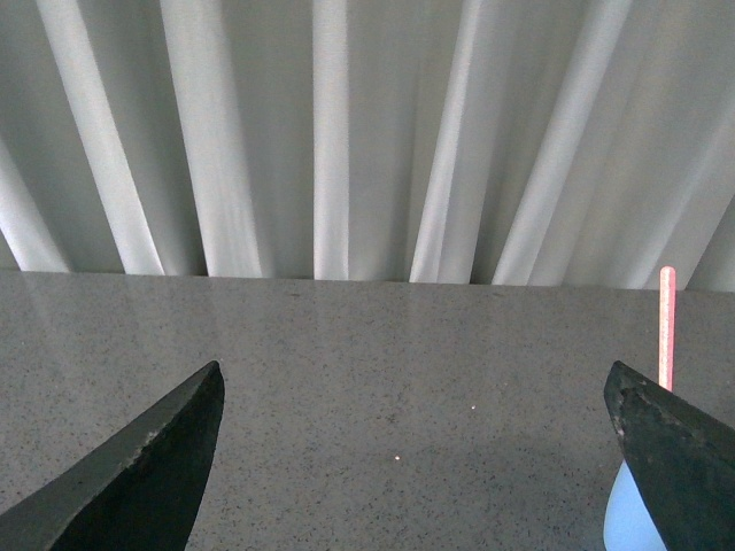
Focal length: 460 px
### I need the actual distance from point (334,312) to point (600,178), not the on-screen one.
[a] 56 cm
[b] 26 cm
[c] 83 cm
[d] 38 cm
d

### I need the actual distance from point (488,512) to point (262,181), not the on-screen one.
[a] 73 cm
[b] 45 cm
b

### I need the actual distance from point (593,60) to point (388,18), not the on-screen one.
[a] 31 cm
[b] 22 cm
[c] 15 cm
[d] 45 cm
b

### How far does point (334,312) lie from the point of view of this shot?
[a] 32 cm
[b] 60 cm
b

